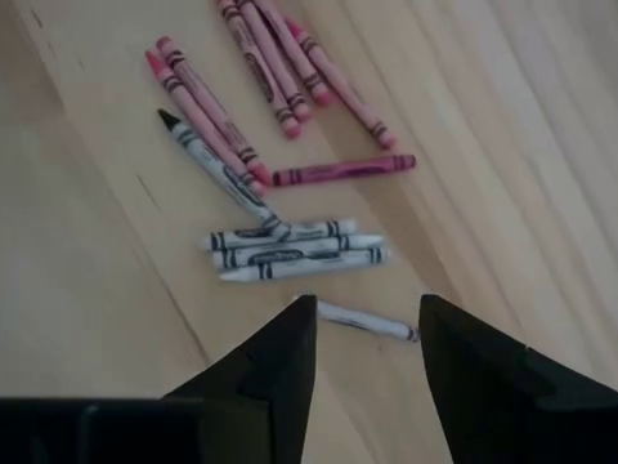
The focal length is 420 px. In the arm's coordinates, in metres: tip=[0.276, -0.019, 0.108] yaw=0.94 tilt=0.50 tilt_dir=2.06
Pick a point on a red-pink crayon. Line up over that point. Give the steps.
Red-pink crayon: pixel (166, 77)
Spot straight below the gripper: (301, 288)
Error right in the image ≈ -0.071 m
Error up in the image ≈ 0.106 m
Image right, in the arm's axes = (cos(yaw), sin(yaw)) = (cos(0.94), sin(0.94)) = (0.590, 0.808)
Image up, in the arm's axes = (-sin(yaw), cos(yaw)) = (-0.808, 0.590)
Move = error right * image right + error up * image up = -0.071 * (0.590, 0.808) + 0.106 * (-0.808, 0.590) = (-0.128, 0.005) m
Goal = tip + move = (0.276, -0.019) + (-0.128, 0.005) = (0.148, -0.014) m
Distance to move = sqrt((-0.128)^2 + 0.005^2) = 0.128 m
Lined up before the move (within 0.02 m)? 0.128 >= 0.02, so no
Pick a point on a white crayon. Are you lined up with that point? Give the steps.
White crayon: pixel (232, 258)
Spot straight below the gripper: (301, 288)
Error right in the image ≈ -0.037 m
Error up in the image ≈ 0.016 m
Image right, in the arm's axes = (cos(yaw), sin(yaw)) = (cos(0.94), sin(0.94)) = (0.590, 0.808)
Image up, in the arm's axes = (-sin(yaw), cos(yaw)) = (-0.808, 0.590)
Move = error right * image right + error up * image up = -0.037 * (0.590, 0.808) + 0.016 * (-0.808, 0.590) = (-0.035, -0.020) m
Goal = tip + move = (0.276, -0.019) + (-0.035, -0.020) = (0.241, -0.039) m
Distance to move = sqrt((-0.035)^2 + (-0.020)^2) = 0.040 m
Lined up (within 0.02 m)? 0.040 >= 0.02, so no
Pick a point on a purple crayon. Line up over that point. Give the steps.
Purple crayon: pixel (386, 165)
Spot straight below the gripper: (301, 288)
Error right in the image ≈ 0.046 m
Error up in the image ≈ 0.069 m
Image right, in the arm's axes = (cos(yaw), sin(yaw)) = (cos(0.94), sin(0.94)) = (0.590, 0.808)
Image up, in the arm's axes = (-sin(yaw), cos(yaw)) = (-0.808, 0.590)
Move = error right * image right + error up * image up = 0.046 * (0.590, 0.808) + 0.069 * (-0.808, 0.590) = (-0.029, 0.078) m
Goal = tip + move = (0.276, -0.019) + (-0.029, 0.078) = (0.247, 0.059) m
Distance to move = sqrt((-0.029)^2 + 0.078^2) = 0.083 m
Lined up before the move (within 0.02 m)? 0.083 >= 0.02, so no
